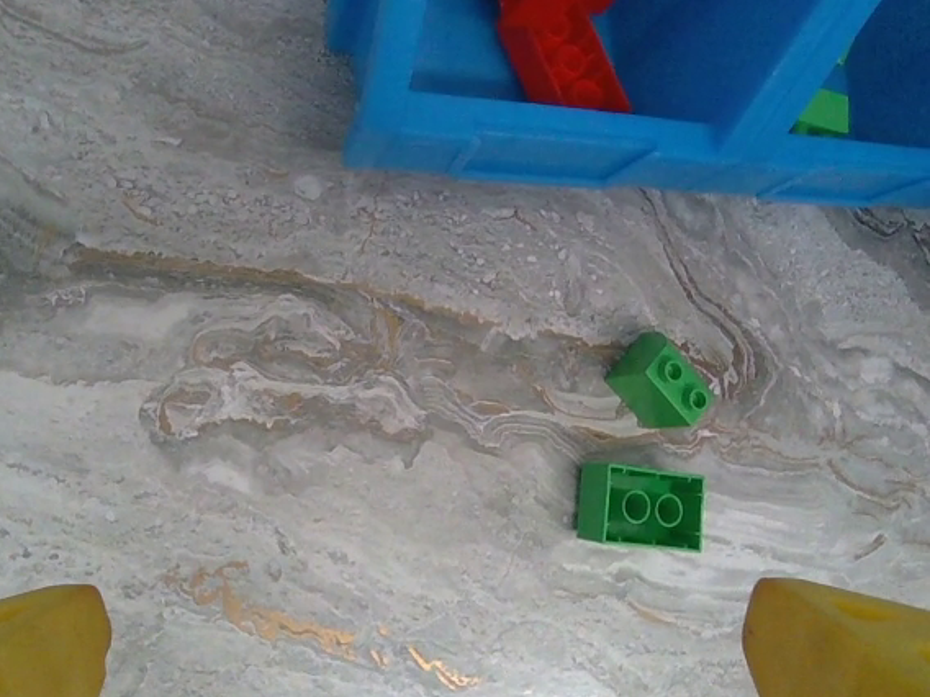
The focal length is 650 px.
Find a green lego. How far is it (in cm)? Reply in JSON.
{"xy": [629, 506], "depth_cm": 26.5}
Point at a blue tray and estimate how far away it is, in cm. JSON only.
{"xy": [721, 64], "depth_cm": 24.1}
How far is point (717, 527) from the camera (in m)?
0.295
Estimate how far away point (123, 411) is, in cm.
22.3
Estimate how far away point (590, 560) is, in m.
0.273
